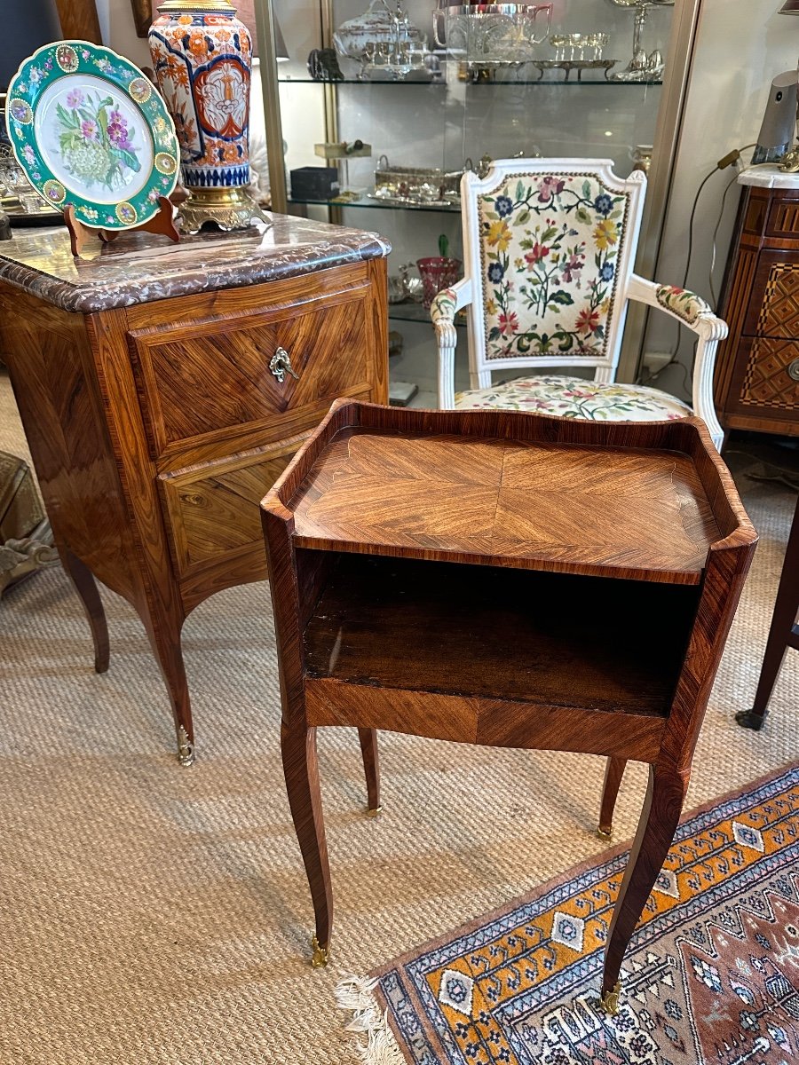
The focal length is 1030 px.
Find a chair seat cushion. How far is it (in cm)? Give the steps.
Location: (576, 400)
Edge pixels: (457, 394), (689, 406)
Size in pixels = sqrt((689 - 457)^2 + (406 - 394)^2) = 232 px
Real size ≈ 43.1 cm
Depth = focal length * real size / size in pixels = 1030 * 43.1 / 232 = 191.3 cm
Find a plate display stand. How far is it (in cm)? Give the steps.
Location: (110, 235)
Edge pixels: (69, 232), (174, 220)
Size in pixels = sqrt((174 - 69)^2 + (232 - 220)^2) = 106 px
Real size ≈ 15.5 cm
Depth = focal length * real size / size in pixels = 1030 * 15.5 / 106 = 150.6 cm
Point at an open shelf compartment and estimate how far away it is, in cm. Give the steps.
Location: (499, 633)
Edge pixels: (310, 617), (684, 649)
Size in pixels = sqrt((684 - 310)^2 + (649 - 617)^2) = 375 px
Real size ≈ 43.2 cm
Depth = focal length * real size / size in pixels = 1030 * 43.2 / 375 = 118.7 cm
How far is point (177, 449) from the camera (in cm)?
143.5
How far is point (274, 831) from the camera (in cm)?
157.2
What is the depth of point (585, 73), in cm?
228.1
